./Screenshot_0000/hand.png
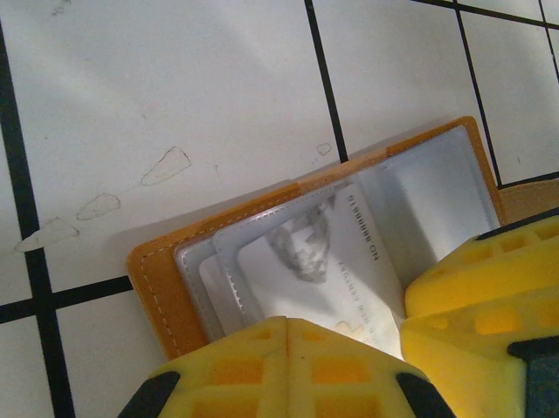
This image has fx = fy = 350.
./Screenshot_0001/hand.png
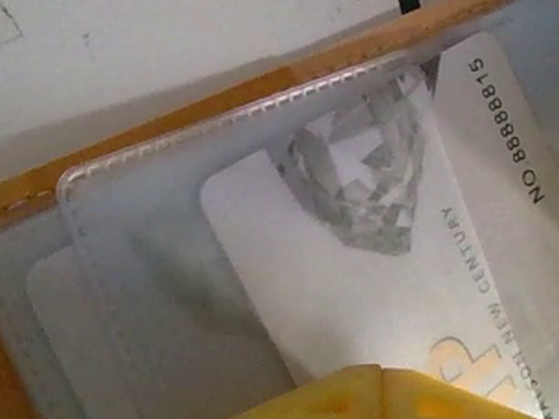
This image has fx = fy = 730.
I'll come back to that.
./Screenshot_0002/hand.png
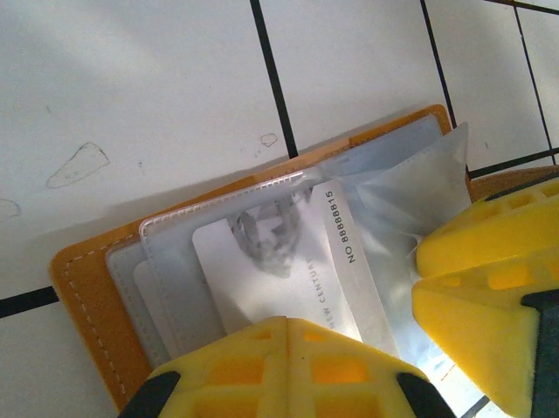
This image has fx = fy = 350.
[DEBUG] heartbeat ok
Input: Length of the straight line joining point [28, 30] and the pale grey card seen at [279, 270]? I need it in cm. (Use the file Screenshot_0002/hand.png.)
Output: Somewhere around 8.9 cm.
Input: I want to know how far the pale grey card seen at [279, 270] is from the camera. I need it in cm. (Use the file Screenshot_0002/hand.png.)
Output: The pale grey card seen at [279, 270] sits about 10.0 cm away.
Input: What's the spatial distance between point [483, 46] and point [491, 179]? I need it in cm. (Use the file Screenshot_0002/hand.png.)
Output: About 8.0 cm apart.
